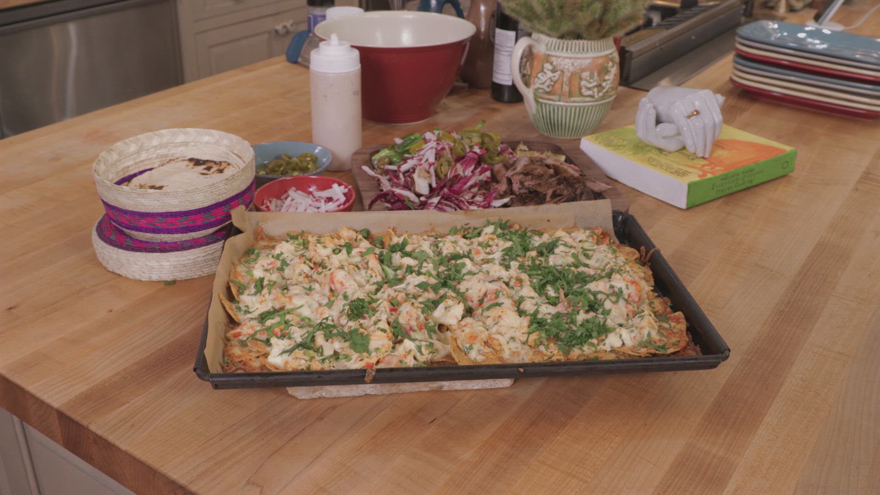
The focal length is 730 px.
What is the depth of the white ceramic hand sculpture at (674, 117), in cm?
149.9
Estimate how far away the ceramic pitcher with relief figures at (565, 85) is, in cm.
162.1
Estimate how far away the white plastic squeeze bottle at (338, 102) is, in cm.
149.4
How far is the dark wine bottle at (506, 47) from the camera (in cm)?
187.1
